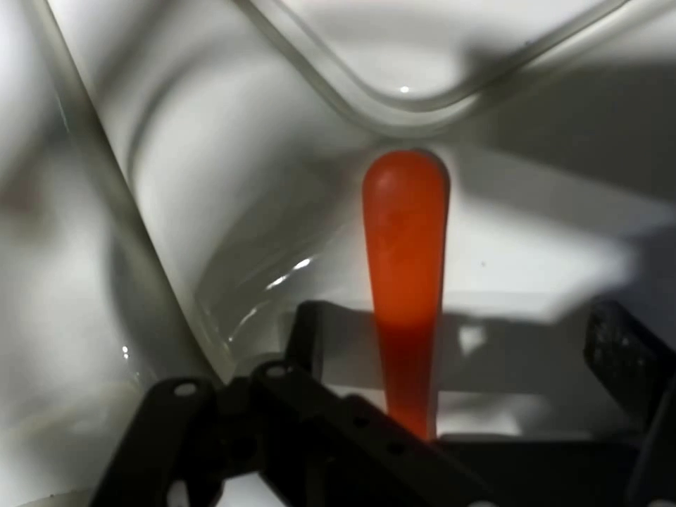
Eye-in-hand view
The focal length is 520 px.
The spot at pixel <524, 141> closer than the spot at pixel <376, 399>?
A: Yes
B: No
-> A: Yes
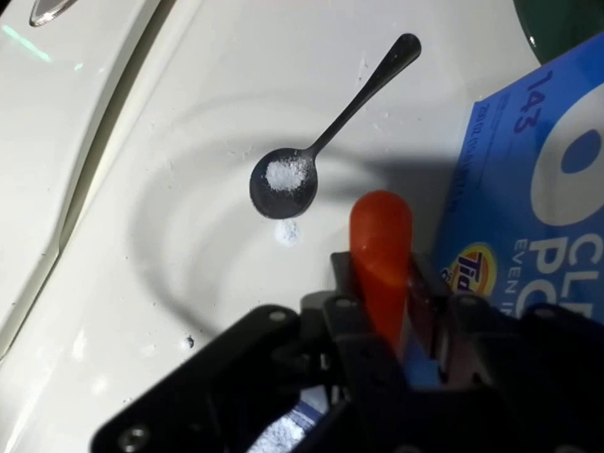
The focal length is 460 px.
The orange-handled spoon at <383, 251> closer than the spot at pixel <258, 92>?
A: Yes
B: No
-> A: Yes
